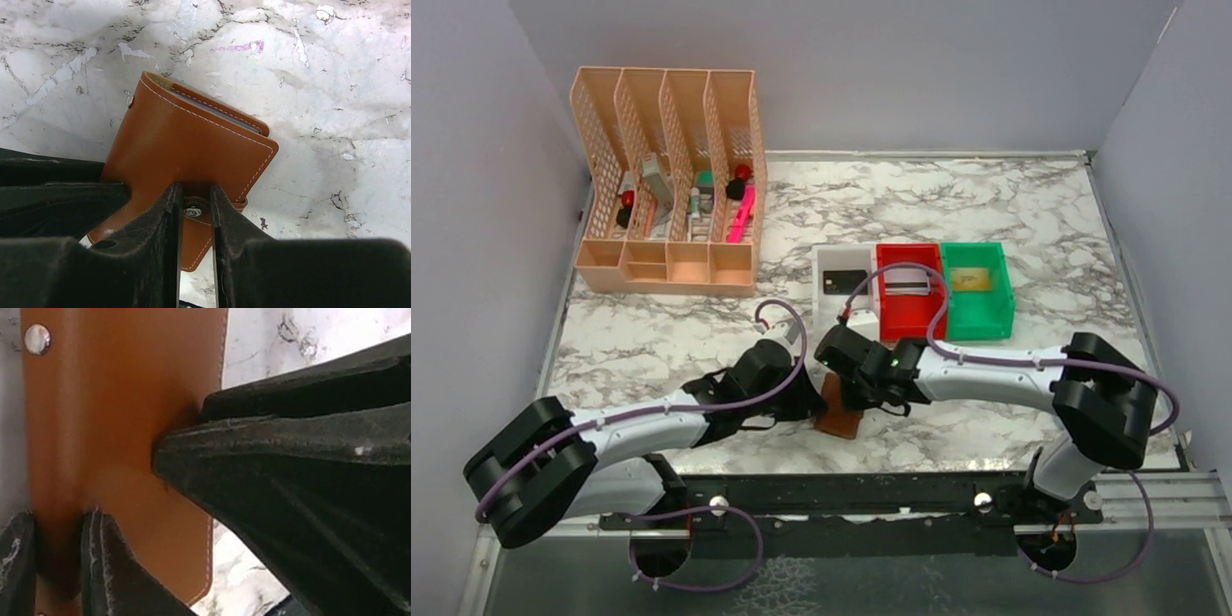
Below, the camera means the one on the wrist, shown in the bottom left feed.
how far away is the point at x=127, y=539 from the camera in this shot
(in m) Estimated at 0.164 m.
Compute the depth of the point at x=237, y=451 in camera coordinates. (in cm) The camera is 14.1 cm from the point at x=237, y=451.
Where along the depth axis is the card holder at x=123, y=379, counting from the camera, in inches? I'd estimate 5.7 in.
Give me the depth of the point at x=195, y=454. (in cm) Depth: 15.1 cm.
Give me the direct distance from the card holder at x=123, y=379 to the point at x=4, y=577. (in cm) The distance is about 6.6 cm.
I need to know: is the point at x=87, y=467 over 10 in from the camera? No
